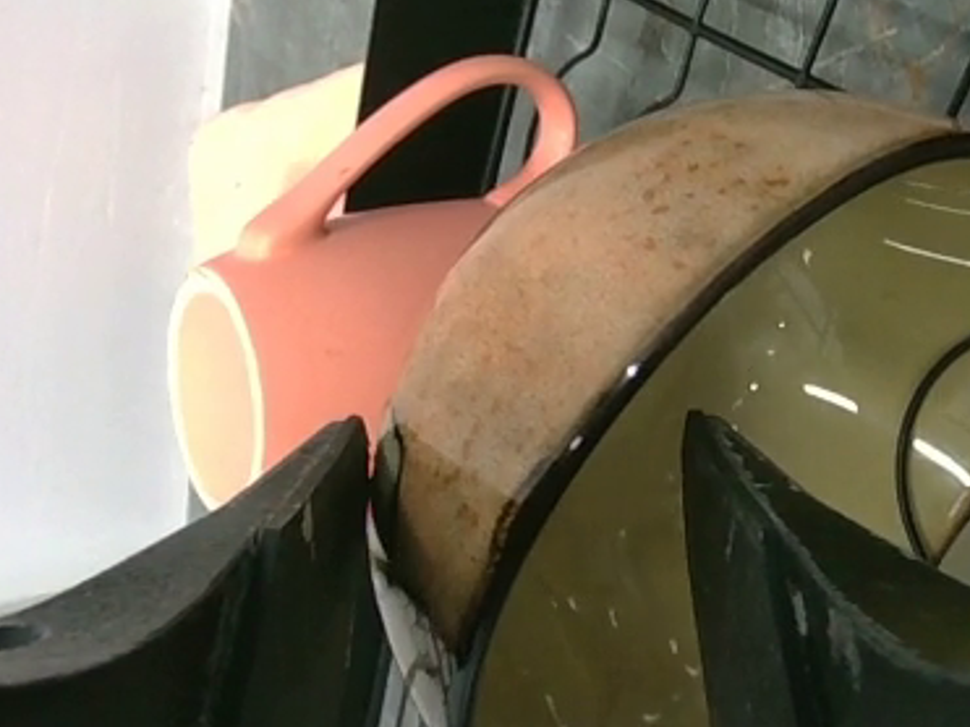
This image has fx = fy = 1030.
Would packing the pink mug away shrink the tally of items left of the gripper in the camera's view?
yes
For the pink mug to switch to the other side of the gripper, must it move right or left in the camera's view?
right
